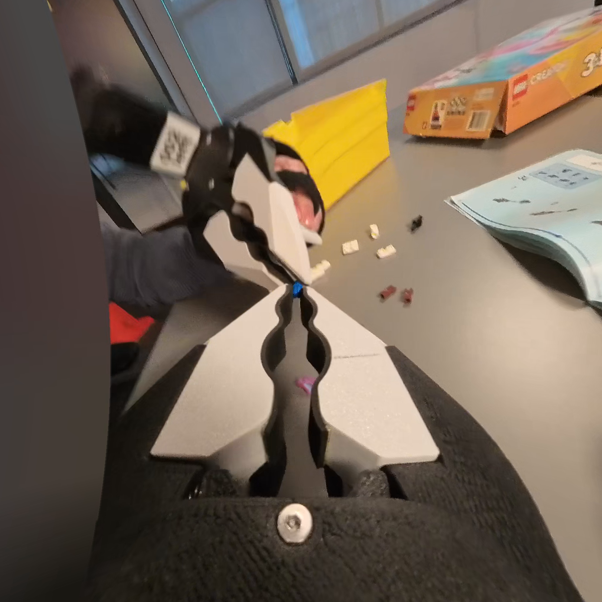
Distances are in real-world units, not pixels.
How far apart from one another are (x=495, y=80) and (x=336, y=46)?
9.077 ft

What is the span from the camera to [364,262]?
30.3 centimetres

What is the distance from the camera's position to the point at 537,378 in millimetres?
158

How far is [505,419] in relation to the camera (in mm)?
149

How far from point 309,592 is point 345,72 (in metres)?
3.16

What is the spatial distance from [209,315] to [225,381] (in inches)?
10.83

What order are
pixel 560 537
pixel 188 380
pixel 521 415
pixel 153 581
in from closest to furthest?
pixel 153 581 < pixel 188 380 < pixel 560 537 < pixel 521 415

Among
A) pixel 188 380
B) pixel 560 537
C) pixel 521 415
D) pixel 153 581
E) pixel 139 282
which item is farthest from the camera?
pixel 139 282

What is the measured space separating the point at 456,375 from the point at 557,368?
1.89 inches

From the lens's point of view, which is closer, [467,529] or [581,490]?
[467,529]

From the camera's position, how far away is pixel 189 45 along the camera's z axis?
2441 mm

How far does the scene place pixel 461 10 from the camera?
7.786 ft

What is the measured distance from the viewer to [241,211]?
21.5 centimetres

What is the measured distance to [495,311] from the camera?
0.20m

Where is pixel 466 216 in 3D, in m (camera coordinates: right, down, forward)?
(0.160, -0.082, 0.297)

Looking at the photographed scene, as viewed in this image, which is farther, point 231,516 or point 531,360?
point 531,360

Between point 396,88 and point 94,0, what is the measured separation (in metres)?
2.24

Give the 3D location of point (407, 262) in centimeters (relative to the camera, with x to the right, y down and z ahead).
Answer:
(9.7, -3.4, 27.6)

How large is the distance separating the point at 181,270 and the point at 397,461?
1.146 feet

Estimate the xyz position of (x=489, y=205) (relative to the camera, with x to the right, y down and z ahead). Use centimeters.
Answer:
(18.0, -9.0, 29.4)

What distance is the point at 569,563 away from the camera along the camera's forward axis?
0.345 feet

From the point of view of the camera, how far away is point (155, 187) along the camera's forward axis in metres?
2.86

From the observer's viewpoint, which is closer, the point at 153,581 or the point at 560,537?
the point at 153,581
